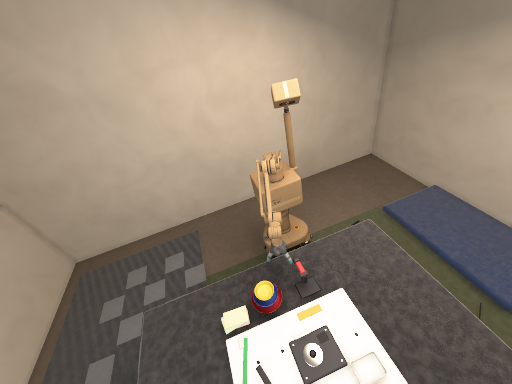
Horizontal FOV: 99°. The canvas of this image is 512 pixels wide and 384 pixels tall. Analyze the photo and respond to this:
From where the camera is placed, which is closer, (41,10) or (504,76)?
(41,10)

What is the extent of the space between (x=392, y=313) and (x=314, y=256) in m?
0.503

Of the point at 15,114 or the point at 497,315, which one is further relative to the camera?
the point at 15,114

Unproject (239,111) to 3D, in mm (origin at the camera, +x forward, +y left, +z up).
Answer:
(2445, 184, 897)

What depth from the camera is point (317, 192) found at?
301.0cm

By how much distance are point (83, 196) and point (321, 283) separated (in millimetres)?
2613

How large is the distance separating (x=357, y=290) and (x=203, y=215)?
2288mm

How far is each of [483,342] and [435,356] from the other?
22.8 centimetres

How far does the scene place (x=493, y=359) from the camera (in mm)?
942

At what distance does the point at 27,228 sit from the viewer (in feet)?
7.902

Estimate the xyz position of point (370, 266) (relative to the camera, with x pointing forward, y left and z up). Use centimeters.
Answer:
(135.3, -70.6, -46.0)

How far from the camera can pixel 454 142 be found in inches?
87.73

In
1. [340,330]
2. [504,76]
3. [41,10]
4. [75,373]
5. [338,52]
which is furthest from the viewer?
[338,52]

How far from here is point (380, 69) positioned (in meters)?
2.693

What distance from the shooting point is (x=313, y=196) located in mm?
2966

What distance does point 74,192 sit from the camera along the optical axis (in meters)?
2.382

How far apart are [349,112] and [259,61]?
140.6 centimetres

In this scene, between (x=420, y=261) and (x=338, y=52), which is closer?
(x=420, y=261)

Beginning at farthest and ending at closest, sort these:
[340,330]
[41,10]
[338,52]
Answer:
[338,52]
[41,10]
[340,330]

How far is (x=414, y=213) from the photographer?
234.5 centimetres

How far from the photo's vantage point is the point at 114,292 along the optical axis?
240.3 cm

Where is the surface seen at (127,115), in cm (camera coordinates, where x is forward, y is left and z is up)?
(213.0, 124.8, 74.3)

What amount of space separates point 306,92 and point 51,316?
370.8 centimetres
